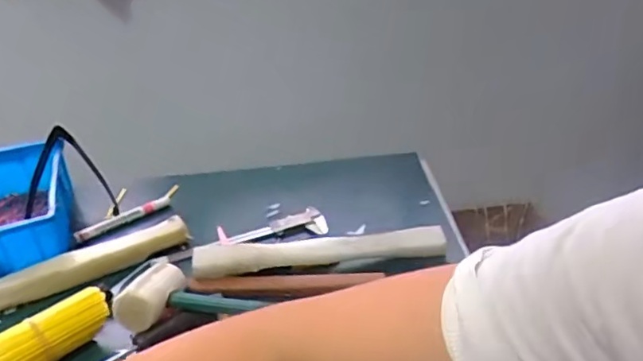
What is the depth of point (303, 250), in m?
0.67
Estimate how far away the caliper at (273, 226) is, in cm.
78.0
